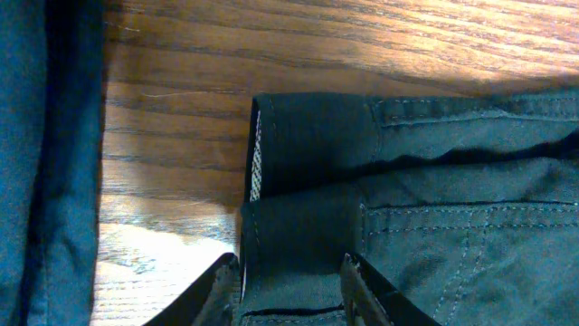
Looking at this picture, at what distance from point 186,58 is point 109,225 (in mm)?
68

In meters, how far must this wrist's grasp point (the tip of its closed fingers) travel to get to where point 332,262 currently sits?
0.014

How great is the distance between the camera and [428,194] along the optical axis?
0.346ft

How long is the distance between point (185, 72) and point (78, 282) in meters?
0.086

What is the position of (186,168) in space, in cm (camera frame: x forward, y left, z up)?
(10.9, 3.9, -0.2)

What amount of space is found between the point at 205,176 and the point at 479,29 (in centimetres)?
12.5

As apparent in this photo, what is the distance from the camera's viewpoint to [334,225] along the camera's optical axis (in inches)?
3.79

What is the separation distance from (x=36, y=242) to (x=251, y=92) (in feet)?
0.288

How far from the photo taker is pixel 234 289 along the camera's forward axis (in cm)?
8.9

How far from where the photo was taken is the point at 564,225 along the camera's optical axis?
125 millimetres

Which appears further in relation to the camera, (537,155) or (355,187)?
(537,155)

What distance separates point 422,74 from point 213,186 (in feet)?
0.310

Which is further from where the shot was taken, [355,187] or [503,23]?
[503,23]

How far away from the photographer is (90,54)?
92 mm

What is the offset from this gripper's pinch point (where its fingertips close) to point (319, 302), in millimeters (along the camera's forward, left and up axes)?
(8, -11, -15)

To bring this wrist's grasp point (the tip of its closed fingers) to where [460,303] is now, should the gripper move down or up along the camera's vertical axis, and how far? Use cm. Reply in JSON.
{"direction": "down", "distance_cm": 2.4}

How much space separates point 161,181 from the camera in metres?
0.109

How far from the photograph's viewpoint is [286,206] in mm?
95

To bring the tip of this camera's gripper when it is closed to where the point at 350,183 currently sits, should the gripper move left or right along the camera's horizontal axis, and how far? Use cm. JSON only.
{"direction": "right", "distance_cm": 2.1}

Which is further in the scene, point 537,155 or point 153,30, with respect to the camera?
point 537,155

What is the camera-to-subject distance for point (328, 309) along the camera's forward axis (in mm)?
108

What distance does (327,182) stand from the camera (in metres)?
0.104

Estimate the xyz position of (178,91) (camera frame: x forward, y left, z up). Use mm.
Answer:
(103, 40, 25)

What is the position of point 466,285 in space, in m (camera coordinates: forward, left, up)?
(0.117, -0.070, -0.049)

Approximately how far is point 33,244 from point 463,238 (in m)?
0.151
